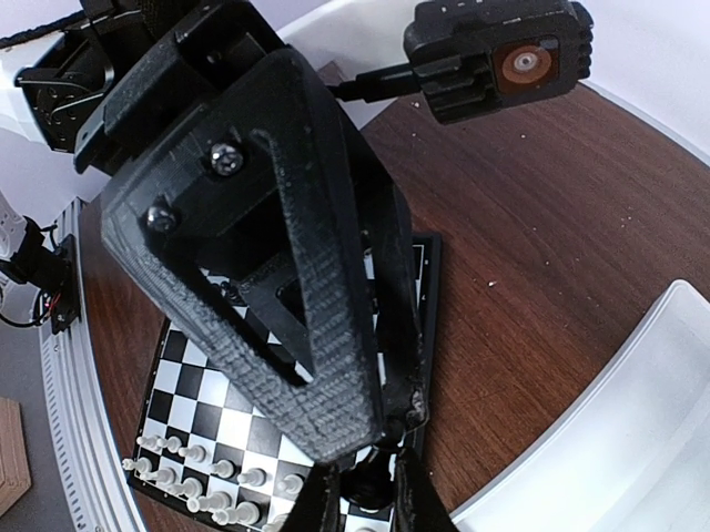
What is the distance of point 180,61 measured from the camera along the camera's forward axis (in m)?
0.067

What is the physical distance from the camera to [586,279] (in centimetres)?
27.8

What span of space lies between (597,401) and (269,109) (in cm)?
28.6

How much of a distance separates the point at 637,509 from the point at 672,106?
413mm

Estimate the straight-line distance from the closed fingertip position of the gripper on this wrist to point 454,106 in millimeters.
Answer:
104

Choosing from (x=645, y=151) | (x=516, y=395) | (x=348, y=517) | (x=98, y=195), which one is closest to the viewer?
(x=348, y=517)

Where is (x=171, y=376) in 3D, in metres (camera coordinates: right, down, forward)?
(-0.187, 0.112, 0.329)

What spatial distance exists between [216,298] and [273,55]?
5.1 cm

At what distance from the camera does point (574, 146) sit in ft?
1.119

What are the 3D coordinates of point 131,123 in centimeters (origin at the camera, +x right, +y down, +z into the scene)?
(-5.3, -3.2, 7.2)

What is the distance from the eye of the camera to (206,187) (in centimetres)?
7.2

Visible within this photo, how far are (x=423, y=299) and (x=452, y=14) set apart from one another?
0.773 feet

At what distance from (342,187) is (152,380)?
362 mm

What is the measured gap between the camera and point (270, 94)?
6.5 centimetres

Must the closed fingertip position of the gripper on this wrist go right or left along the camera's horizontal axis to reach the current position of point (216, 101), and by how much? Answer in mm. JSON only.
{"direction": "left", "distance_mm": 31}

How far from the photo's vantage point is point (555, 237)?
0.996 ft

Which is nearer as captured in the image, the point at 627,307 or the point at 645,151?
the point at 627,307

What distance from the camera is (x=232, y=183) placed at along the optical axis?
2.90 inches

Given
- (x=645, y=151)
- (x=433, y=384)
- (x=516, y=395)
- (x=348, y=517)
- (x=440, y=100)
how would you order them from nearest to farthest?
(x=440, y=100)
(x=348, y=517)
(x=516, y=395)
(x=433, y=384)
(x=645, y=151)

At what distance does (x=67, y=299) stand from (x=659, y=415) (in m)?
0.716

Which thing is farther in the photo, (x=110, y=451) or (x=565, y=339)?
(x=110, y=451)

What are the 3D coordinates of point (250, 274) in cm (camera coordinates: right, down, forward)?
(-3.7, 0.4, 12.4)

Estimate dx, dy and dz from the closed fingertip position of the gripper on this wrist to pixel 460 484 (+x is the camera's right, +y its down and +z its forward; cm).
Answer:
(7.1, 10.7, 14.3)

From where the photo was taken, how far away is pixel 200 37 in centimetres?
7.1

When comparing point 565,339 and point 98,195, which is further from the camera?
point 98,195

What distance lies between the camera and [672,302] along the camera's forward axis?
0.704 ft

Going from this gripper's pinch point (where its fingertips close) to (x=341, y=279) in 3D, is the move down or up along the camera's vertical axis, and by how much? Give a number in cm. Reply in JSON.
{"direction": "up", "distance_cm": 5.2}
